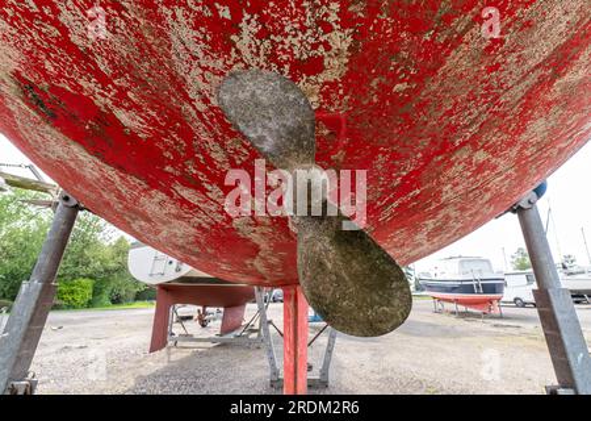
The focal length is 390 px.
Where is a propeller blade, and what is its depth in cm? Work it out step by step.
Pixel: (321, 238)
Endpoints: (244, 73), (381, 333)
Span in pixels = √((381 - 244)² + (333 - 73)²) = 294 px
Physical span ≈ 43.0 cm
Distance = focal length × physical span / span in pixels = 390 × 43.0 / 294 = 57.0 cm
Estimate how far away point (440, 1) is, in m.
0.562
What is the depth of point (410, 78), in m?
0.598
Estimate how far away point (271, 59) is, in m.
0.581
